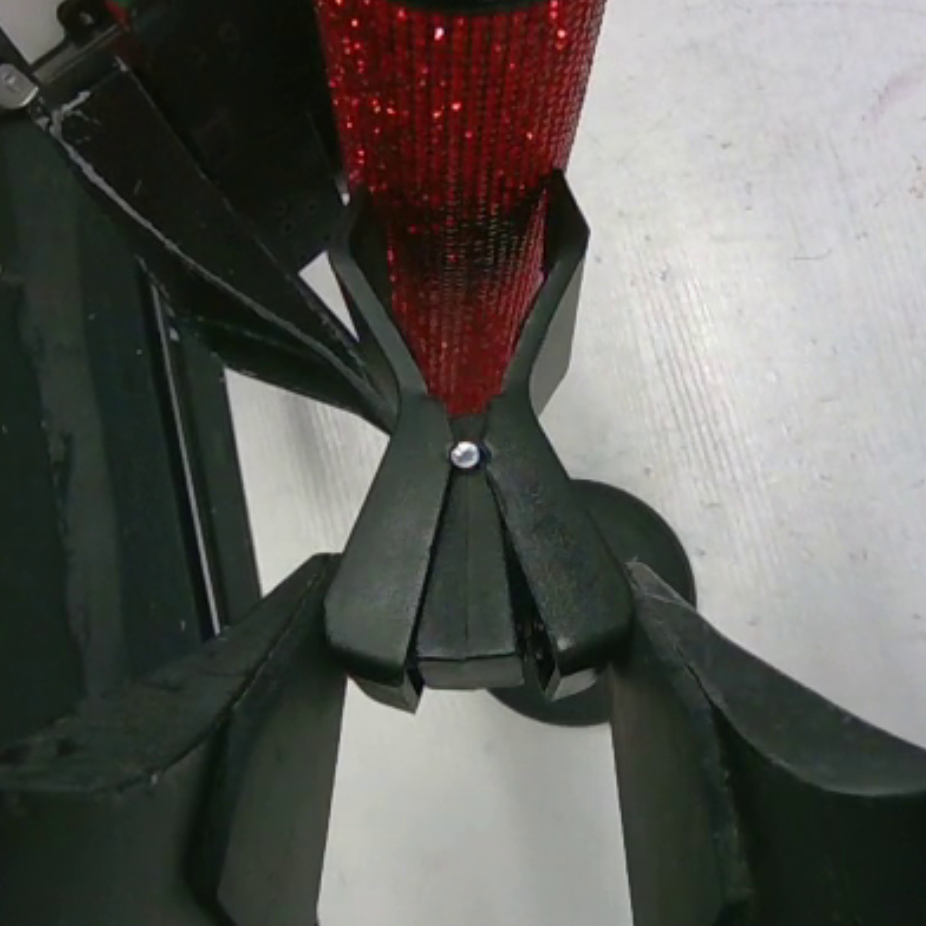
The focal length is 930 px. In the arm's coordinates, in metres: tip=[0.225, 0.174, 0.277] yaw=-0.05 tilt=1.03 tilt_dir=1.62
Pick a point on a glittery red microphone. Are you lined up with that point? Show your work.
Glittery red microphone: at (461, 10)
Spot straight below the gripper: (477, 583)
Offset right in the picture ≈ 0.006 m
Offset up in the picture ≈ 0.067 m
Picture right, in the arm's axes = (cos(yaw), sin(yaw)) = (cos(-0.05), sin(-0.05)) = (0.999, -0.050)
Picture up, in the arm's axes = (-sin(yaw), cos(yaw)) = (0.050, 0.999)
Move = offset right × picture right + offset up × picture up = 0.006 × (0.999, -0.050) + 0.067 × (0.050, 0.999) = (0.009, 0.067) m
New position = tip + move = (0.225, 0.174) + (0.009, 0.067) = (0.234, 0.241) m
Length of the move = √(0.009² + 0.067²) = 0.068 m
Lined up (within 0.02 m)? 0.068 ≥ 0.02, so no
